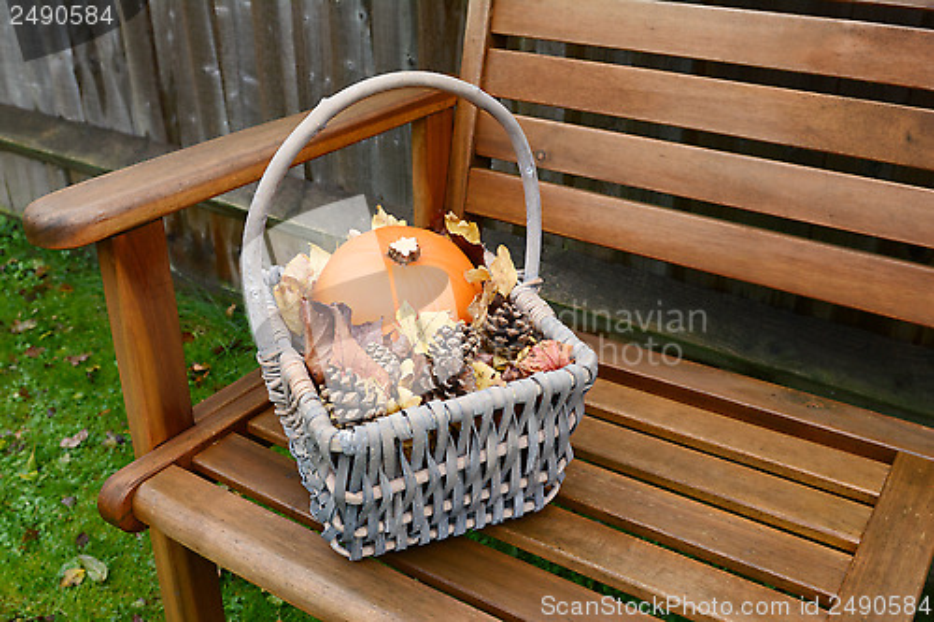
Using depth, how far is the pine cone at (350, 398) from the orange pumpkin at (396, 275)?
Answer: The distance is about 16.4 centimeters.
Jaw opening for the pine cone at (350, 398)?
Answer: 4.7 centimeters or so.
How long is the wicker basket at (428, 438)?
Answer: 34.0 centimeters, roughly.
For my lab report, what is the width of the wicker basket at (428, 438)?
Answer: 23.8 centimeters or so.
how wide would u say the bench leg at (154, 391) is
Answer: Close to 5.4 centimeters.
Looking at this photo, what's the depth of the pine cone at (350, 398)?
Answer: Around 94.0 centimeters.
